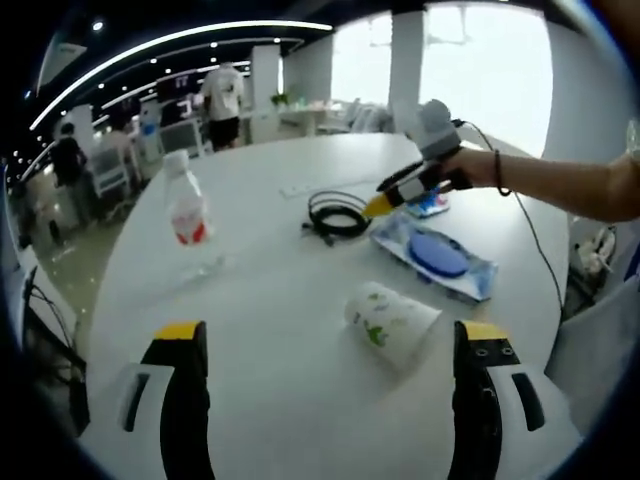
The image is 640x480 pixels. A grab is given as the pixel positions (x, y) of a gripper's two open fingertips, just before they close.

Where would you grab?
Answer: [[346, 299], [414, 355]]

